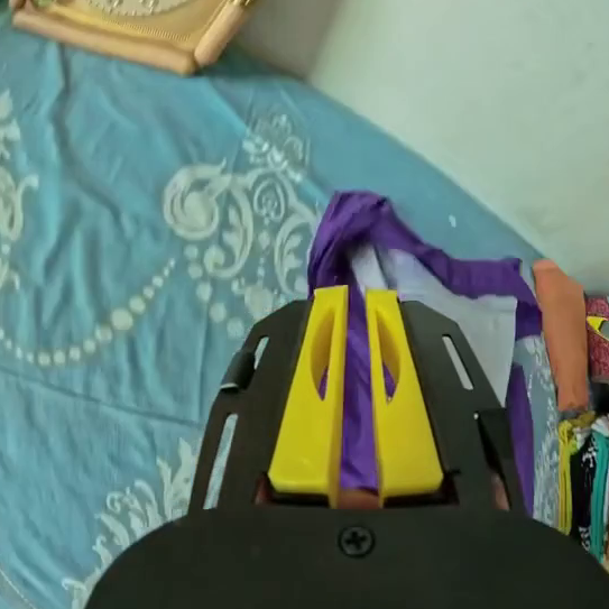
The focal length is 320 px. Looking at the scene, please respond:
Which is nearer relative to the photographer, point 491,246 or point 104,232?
point 104,232

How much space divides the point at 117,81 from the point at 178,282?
10.18 inches

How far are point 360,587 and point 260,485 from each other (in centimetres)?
3.1

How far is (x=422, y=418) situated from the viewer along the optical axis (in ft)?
0.234

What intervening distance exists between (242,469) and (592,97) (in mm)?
680

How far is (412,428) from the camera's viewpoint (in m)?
0.070

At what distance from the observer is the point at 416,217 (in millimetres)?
457

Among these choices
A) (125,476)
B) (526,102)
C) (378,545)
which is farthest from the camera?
(526,102)

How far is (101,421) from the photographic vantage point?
203 mm

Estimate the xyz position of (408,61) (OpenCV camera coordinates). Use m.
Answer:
(0.142, -0.366, 0.371)

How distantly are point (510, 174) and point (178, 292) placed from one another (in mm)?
645

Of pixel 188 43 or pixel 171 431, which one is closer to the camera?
pixel 171 431

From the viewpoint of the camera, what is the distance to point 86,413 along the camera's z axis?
0.654 feet

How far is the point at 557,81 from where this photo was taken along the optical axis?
1.053 feet

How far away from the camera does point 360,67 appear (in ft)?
1.299

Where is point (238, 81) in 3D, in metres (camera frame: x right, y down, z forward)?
(-0.099, -0.295, 0.361)

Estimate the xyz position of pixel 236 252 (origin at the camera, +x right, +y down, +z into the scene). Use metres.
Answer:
(-0.066, -0.049, 0.300)

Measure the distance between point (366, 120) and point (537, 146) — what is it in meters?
0.339

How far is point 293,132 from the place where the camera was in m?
0.382

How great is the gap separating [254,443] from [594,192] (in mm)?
857

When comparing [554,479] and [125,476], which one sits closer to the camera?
[125,476]

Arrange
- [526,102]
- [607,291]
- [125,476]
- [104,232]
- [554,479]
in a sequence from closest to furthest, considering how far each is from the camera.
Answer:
[125,476], [104,232], [526,102], [554,479], [607,291]

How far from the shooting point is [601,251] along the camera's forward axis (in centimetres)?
69.2
